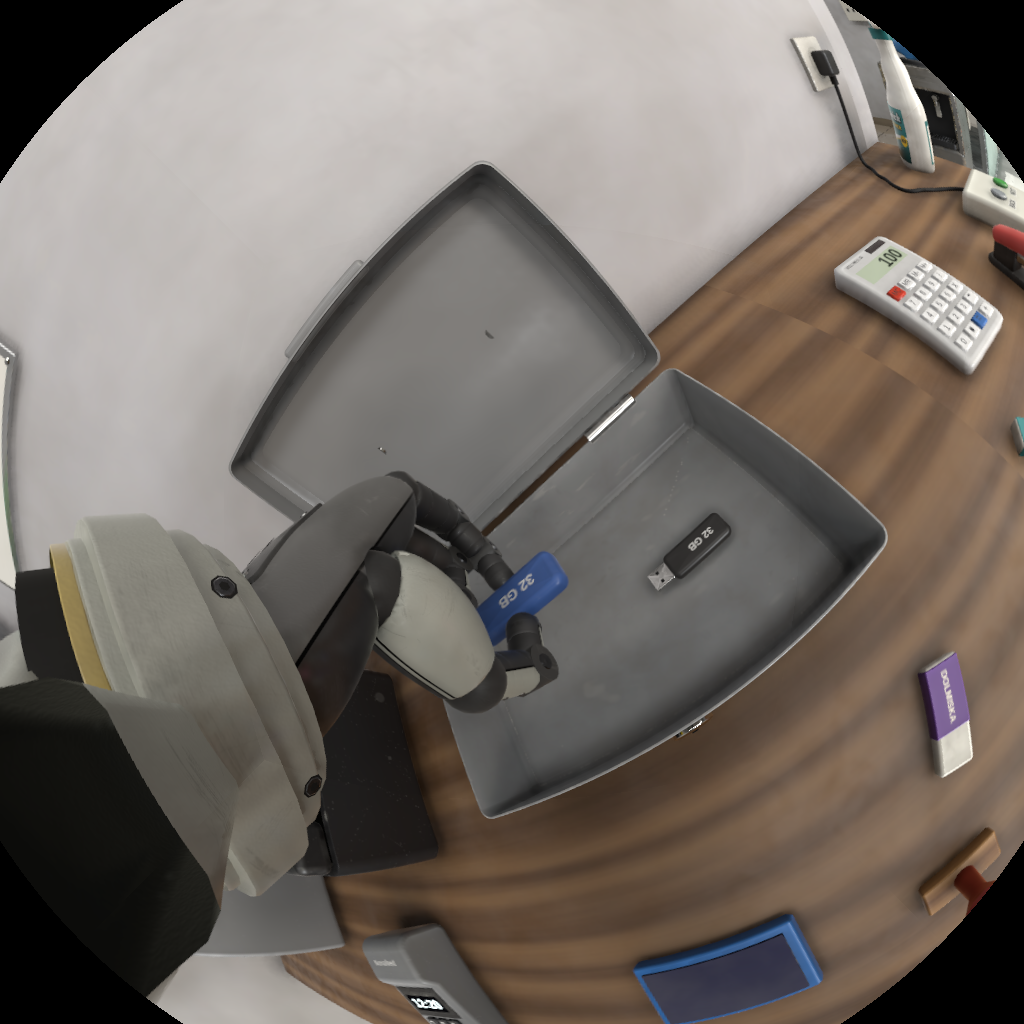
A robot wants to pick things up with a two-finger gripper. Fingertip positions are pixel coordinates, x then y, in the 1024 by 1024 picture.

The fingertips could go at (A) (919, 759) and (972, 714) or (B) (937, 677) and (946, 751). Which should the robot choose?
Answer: A

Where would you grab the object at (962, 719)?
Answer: [[911, 733], [974, 693]]

